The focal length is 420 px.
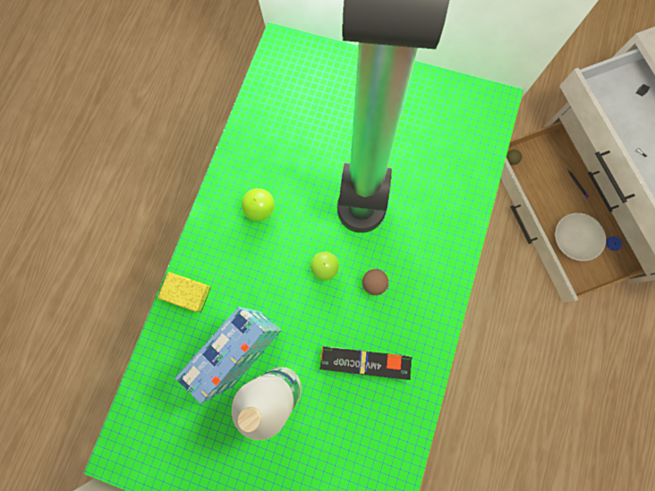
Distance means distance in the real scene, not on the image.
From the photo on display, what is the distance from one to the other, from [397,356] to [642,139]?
3.072 feet

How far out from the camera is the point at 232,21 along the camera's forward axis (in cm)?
176.2

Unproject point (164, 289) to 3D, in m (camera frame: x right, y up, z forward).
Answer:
(-0.347, -0.093, 0.896)

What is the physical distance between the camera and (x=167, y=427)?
87.8 centimetres

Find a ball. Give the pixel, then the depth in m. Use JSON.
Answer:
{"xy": [375, 282], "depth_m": 0.867}

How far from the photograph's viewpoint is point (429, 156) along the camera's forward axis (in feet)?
3.201

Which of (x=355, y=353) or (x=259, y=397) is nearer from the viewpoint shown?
(x=259, y=397)

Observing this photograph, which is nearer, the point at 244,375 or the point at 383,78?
the point at 383,78

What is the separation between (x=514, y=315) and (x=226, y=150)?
112.4cm

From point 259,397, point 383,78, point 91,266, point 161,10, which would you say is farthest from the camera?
point 161,10

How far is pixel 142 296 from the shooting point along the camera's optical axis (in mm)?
1545

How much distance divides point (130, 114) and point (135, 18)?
1.490 ft

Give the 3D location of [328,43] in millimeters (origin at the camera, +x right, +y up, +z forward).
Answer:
(3, 504, 1043)

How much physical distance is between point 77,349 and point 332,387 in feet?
3.641

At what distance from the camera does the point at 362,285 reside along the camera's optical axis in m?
0.890

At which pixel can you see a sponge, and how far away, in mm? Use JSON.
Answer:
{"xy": [184, 292], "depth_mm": 894}

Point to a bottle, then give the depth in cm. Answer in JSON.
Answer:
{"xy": [266, 403], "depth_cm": 62.1}

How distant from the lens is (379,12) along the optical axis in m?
0.367

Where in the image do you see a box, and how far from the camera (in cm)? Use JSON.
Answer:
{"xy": [366, 362], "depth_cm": 85.4}

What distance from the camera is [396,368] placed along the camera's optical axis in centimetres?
85.0

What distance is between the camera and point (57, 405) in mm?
1479
